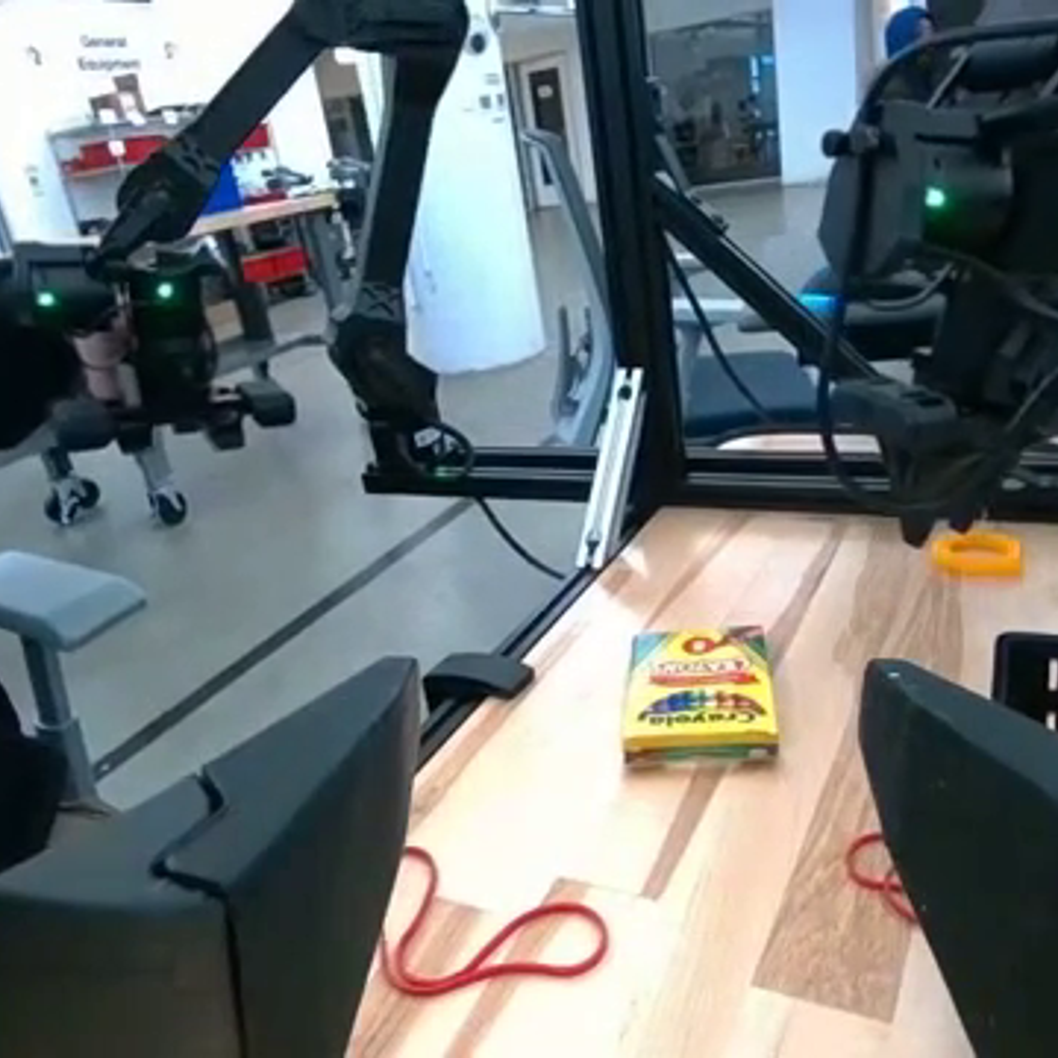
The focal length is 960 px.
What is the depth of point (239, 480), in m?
3.80
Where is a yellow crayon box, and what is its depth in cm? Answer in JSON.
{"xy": [703, 706], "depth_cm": 46.2}
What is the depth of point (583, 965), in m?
0.34
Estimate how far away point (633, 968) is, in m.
0.34
